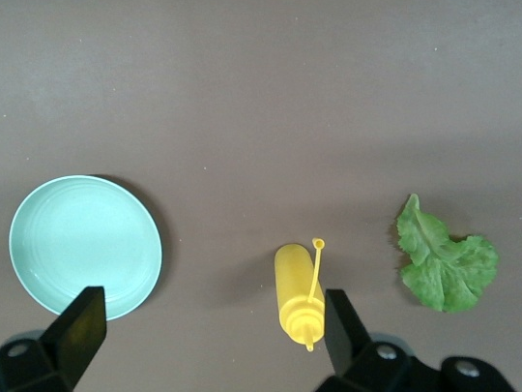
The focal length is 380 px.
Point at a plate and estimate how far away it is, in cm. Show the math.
Pixel: (82, 232)
Edges: (10, 238), (161, 253)
Apparent size = √((161 - 10)² + (253 - 238)²) = 152 px
Actual size ≈ 19.7 cm
Depth = focal length × actual size / apparent size = 380 × 19.7 / 152 = 49.2 cm
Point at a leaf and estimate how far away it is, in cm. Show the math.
Pixel: (448, 275)
Edges: (400, 237), (483, 289)
Apparent size = √((483 - 400)² + (289 - 237)²) = 98 px
Actual size ≈ 13.1 cm
Depth = focal length × actual size / apparent size = 380 × 13.1 / 98 = 50.8 cm
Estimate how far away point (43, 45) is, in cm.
46.1
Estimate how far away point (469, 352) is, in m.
0.509
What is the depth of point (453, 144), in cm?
46.2
